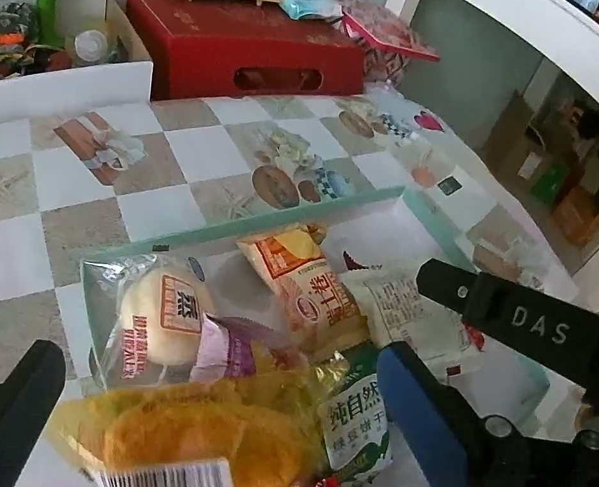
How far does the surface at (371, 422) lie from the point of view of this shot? 7.4 inches.
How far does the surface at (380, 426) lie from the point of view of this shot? 7.5 inches.
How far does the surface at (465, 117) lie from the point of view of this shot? 57.1 inches.
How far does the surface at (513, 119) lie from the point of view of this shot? 60.0 inches.
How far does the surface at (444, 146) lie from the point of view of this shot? 20.1 inches.
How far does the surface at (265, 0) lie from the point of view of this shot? 22.9 inches.
